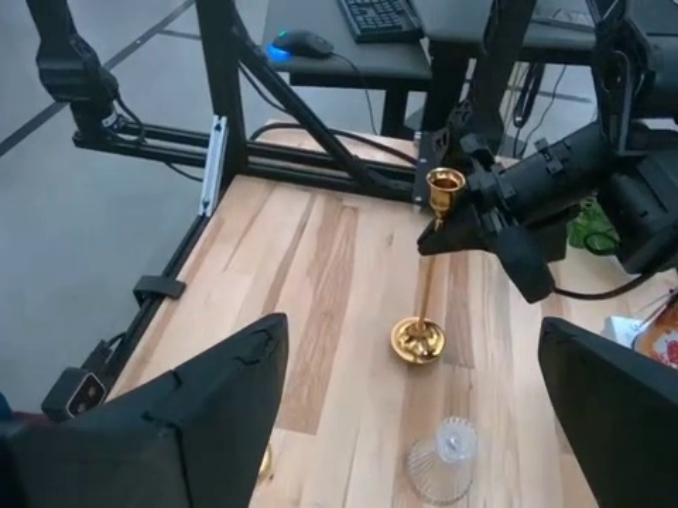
Estimate the distance between the camera and the top cup near (444, 182). A rough figure will do. Approximately 41 cm.
Estimate the distance between the camera and point (475, 236). A rough figure will do. Approximately 39 cm.
Estimate the distance between the camera and point (232, 65). A rough figure will do. Approximately 66 cm.
Estimate the distance between the camera and point (360, 34). A rough figure will do. Approximately 106 cm.
Estimate the distance between the camera and point (521, 281). A rough figure will do. Approximately 35 cm.
Estimate the distance between the camera and point (161, 385). A rough figure will do. Approximately 7 cm.
Distance from camera: which is greater, point (144, 33) or point (475, 100)? Point (144, 33).
Length of the straight line joining the top cup near (444, 182) and point (232, 65)? A rough figure will do. Approximately 40 cm.
